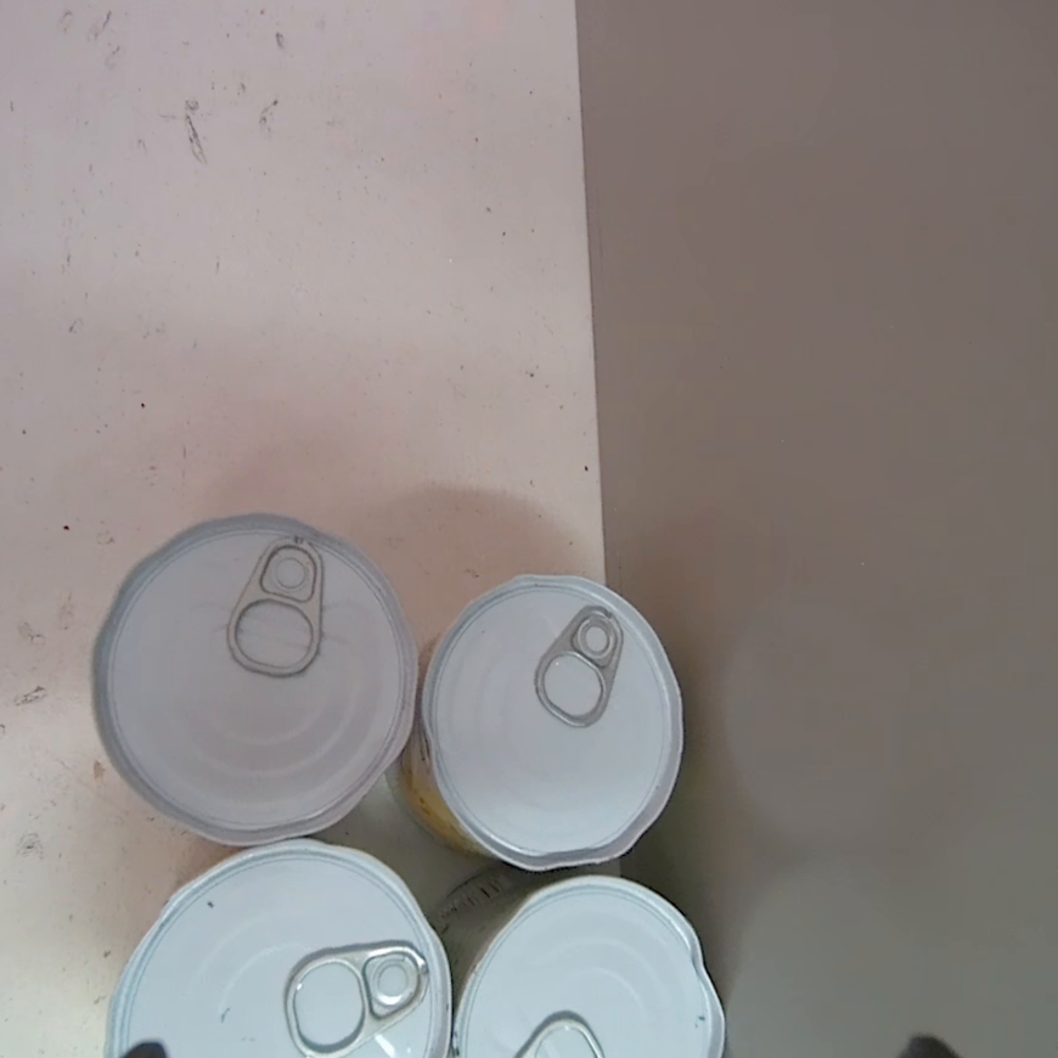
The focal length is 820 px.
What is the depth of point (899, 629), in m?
0.173
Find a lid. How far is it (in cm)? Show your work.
Pixel: (257, 646)
Opposite edges: (113, 608), (398, 751)
Span in the image = √((398 - 113)² + (751 - 608)²) = 319 px
Physical span ≈ 7.3 cm
Distance = focal length · physical span / span in the image = 820 · 7.3 / 319 = 18.8 cm
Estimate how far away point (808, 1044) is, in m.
0.193
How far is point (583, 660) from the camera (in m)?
0.226
